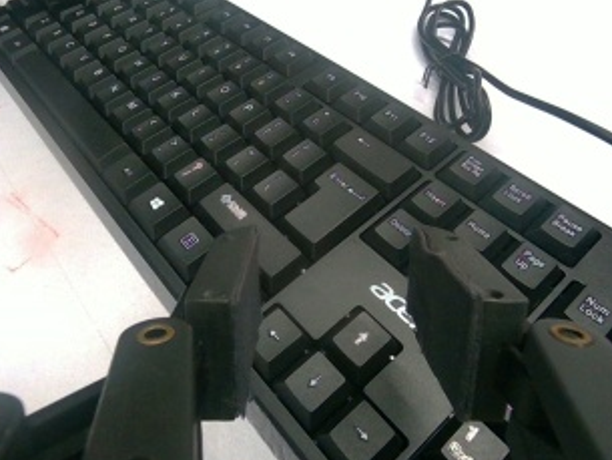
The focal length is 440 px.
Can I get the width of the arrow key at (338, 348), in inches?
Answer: Probably around 0.7 in.
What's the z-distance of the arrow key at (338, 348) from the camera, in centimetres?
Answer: The depth is 13.1 cm.
